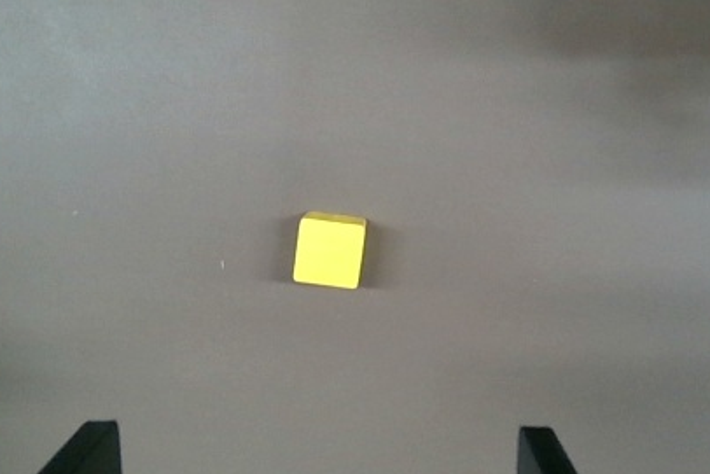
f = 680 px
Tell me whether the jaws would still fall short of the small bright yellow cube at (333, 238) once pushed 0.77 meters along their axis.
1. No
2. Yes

1.

